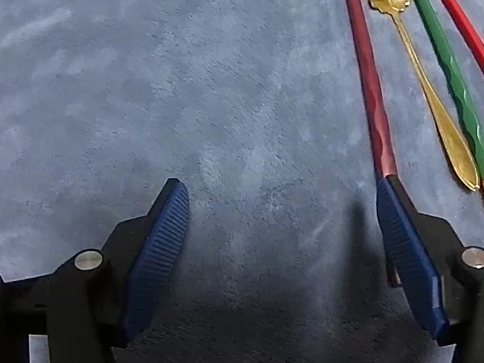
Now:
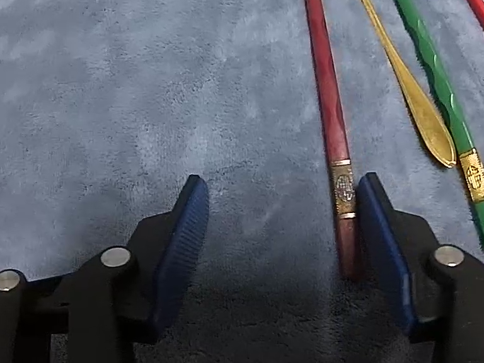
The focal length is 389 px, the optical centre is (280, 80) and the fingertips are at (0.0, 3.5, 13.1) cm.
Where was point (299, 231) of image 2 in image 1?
[344, 243]
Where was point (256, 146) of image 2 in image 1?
[309, 166]
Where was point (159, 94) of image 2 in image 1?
[221, 117]
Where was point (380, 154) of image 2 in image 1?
[415, 177]
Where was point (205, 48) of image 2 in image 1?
[262, 75]
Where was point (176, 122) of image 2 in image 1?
[236, 143]
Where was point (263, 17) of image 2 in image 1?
[314, 49]
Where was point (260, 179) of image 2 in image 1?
[313, 196]
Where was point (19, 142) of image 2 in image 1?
[81, 154]
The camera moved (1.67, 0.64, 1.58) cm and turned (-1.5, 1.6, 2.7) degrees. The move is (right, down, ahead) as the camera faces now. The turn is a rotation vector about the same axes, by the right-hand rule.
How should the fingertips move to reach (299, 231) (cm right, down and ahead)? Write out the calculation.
In image 1: (344, 243)
Lens distortion: too large to triangulate
Depth ≈ 11.8 cm
Right of the camera ≈ 0.6 cm
Down from the camera ≈ 4.8 cm
Offset = (right, down, depth) − fingertips = (0.6, 4.8, 11.8) − (0.0, 3.5, 13.1) = (0.6, 1.3, -1.3) cm
Between the fingers? yes
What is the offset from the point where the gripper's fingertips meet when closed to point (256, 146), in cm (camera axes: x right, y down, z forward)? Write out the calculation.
In image 1: (309, 166)
Lens distortion: small
Corrected for the turn = (309, 166) rotated by (1.5, -1.6, -2.7) degrees = (302, 154)
Shift in x = 302 − 256 = 46 px
Pixels from centre = 302 − 280 = 22 px
Depth = (focal length × move right − pixels from centre × move ahead) / shift = (389 × 1.67 − 22 × 1.58) / 46 = (649.63 − 34.76) / 46 = 614.87 / 46 = 13.4 cm
Right of the camera = (x − centre x) × depth / focal length = (256 − 280) × 13.4 / 389 = -0.8 cm
Down from the camera = (y − centre y) × depth / focal length = (146 − 80) × 13.4 / 389 = 2.3 cm
Offset = (right, down, depth) − fingertips = (-0.8, 2.3, 13.4) − (0.0, 3.5, 13.1) = (-0.8, -1.2, 0.3) cm
Between the fingers? maybe
